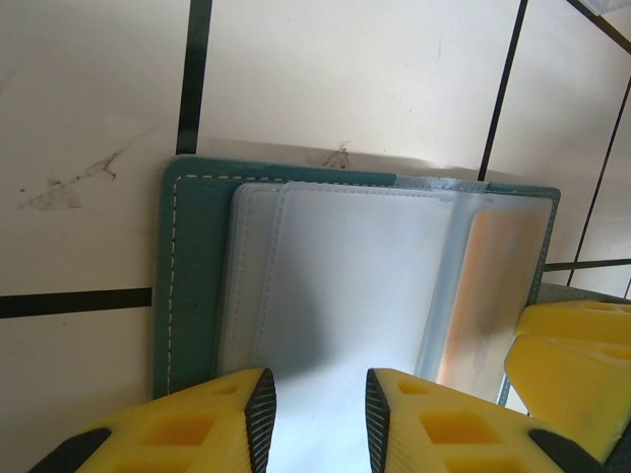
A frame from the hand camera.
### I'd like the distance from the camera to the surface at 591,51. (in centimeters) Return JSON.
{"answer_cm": 15.7}

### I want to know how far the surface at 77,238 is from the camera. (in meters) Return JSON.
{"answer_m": 0.069}

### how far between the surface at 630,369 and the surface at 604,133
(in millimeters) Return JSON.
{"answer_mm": 127}

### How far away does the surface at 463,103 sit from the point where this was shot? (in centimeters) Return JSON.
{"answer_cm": 12.0}

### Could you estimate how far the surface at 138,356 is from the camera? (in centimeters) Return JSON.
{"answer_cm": 8.1}

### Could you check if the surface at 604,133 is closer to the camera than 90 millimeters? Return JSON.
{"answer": false}

